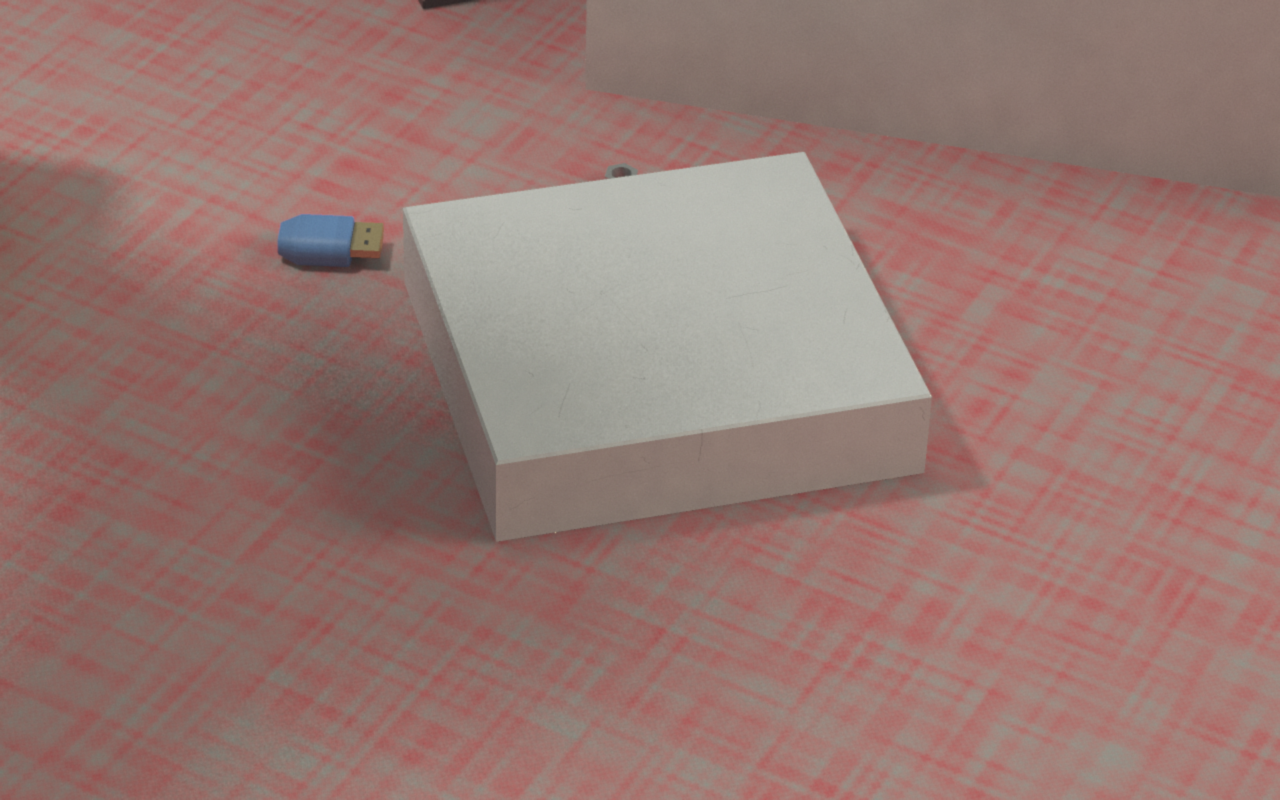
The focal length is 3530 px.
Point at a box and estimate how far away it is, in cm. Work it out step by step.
Location: (660, 345)
Opposite edges: (438, 376), (883, 305)
Size in the image = √((883 - 438)² + (376 - 305)²) = 451 px
Actual size ≈ 12.9 cm
Depth = focal length × actual size / size in the image = 3530 × 12.9 / 451 = 101.0 cm
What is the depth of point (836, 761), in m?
0.911
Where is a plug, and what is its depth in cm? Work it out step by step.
Location: (328, 240)
Opposite edges: (278, 238), (382, 243)
Size in the image = √((382 - 278)² + (243 - 238)²) = 104 px
Actual size ≈ 3.1 cm
Depth = focal length × actual size / size in the image = 3530 × 3.1 / 104 = 105.2 cm
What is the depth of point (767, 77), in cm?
112.4
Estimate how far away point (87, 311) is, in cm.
104.8
